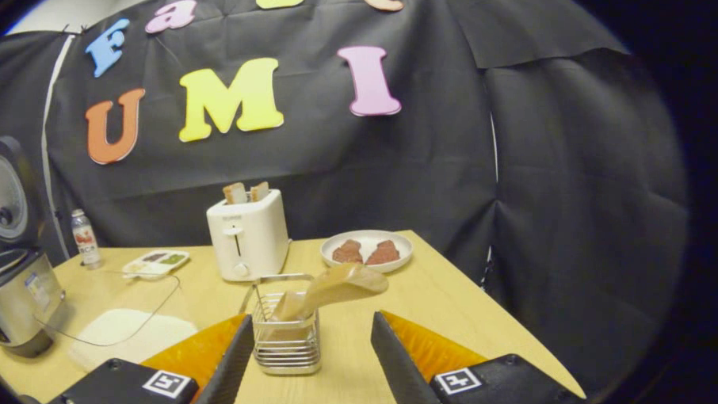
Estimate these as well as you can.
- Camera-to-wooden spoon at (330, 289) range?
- The distance between the lens and the wooden spoon at (330, 289) is 7.5 in.
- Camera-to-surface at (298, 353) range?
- The distance between the lens and the surface at (298, 353) is 8.6 in.
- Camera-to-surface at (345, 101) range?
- The distance between the lens and the surface at (345, 101) is 29.0 in.
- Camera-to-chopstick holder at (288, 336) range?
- The distance between the lens and the chopstick holder at (288, 336) is 8.8 in.
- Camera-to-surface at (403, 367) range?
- The distance between the lens and the surface at (403, 367) is 3.4 in.
